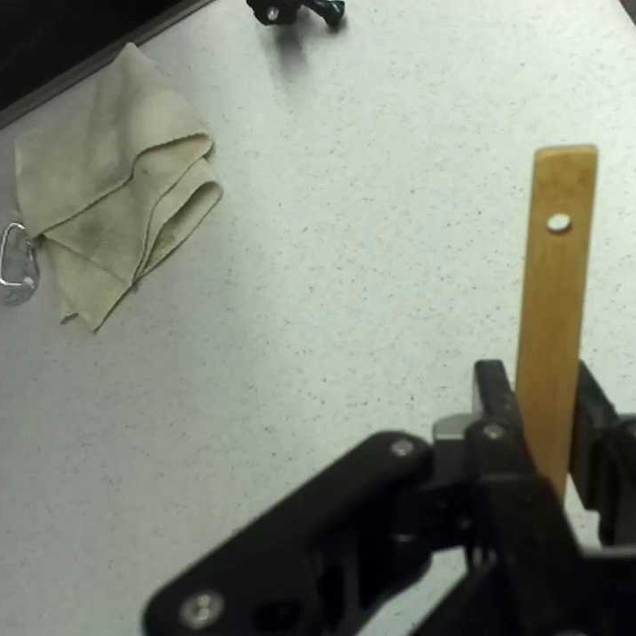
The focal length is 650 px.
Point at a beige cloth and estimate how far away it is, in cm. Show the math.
Position in the image: (119, 191)
Edges: (41, 247), (193, 110)
Apparent size = sqrt((193 - 41)^2 + (247 - 110)^2) = 205 px
Real size ≈ 15.1 cm
Distance = focal length * real size / apparent size = 650 * 15.1 / 205 = 47.9 cm
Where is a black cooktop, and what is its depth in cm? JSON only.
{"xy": [10, 49], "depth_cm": 57.4}
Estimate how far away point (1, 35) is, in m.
0.586
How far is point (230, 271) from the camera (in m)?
0.402
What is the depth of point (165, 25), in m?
0.504
